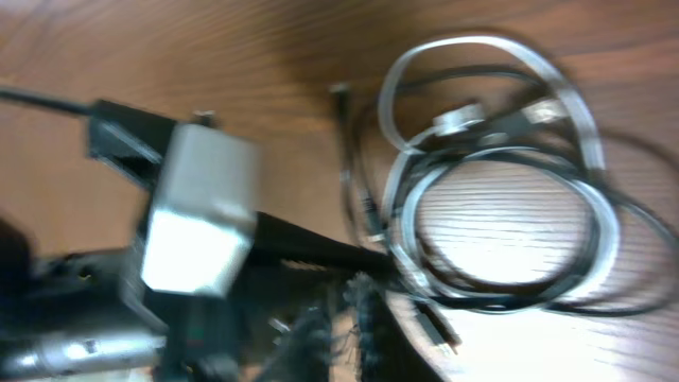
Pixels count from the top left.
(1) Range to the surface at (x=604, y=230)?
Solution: Its depth is about 19.4 cm.
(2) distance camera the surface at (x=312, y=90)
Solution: 28.4 cm or so.
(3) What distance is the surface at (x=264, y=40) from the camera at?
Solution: The camera is 29.9 cm from the surface at (x=264, y=40).
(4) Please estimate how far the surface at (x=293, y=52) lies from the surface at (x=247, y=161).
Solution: It's about 20.1 cm.
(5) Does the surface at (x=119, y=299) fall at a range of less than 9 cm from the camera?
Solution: no
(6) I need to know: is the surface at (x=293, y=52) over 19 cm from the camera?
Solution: yes
